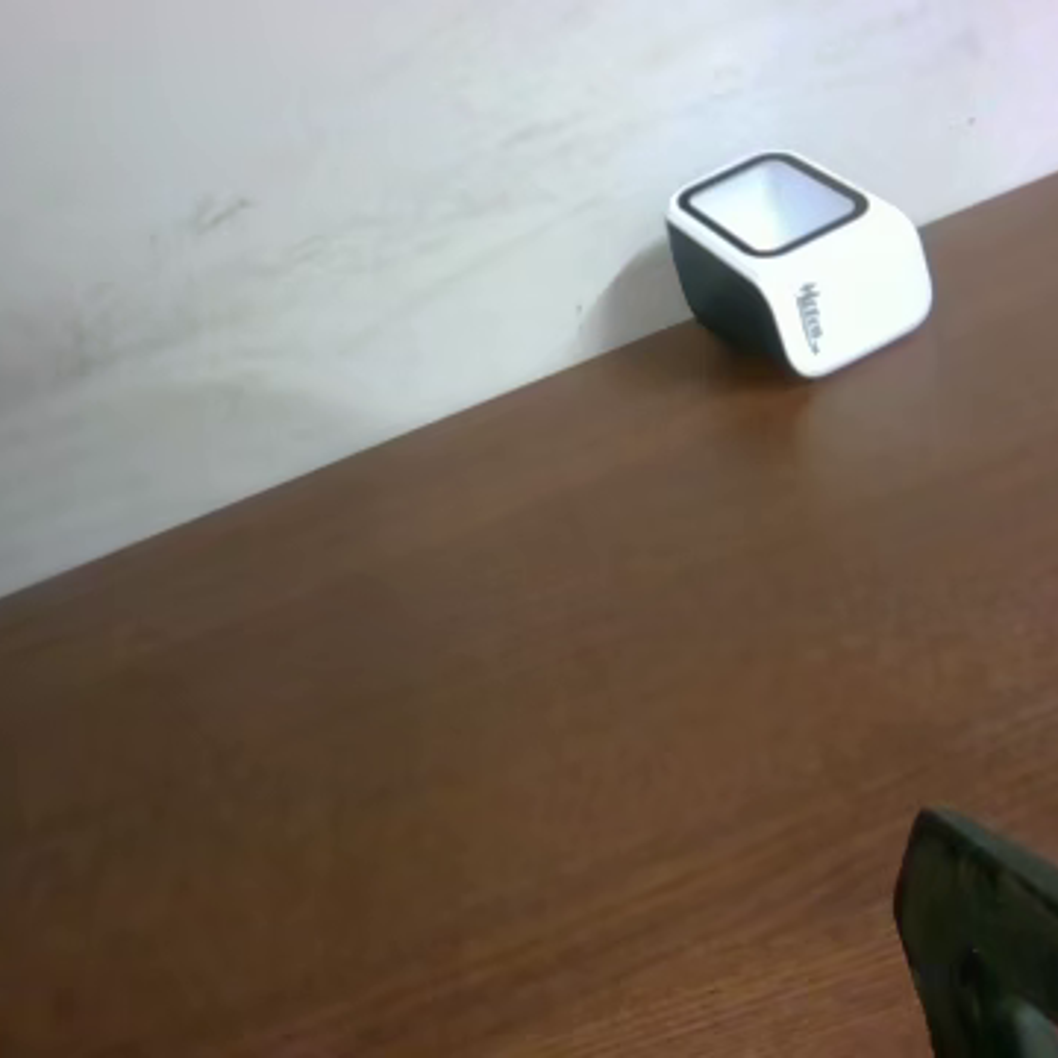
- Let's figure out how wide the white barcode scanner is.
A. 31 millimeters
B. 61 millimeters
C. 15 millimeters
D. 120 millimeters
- D
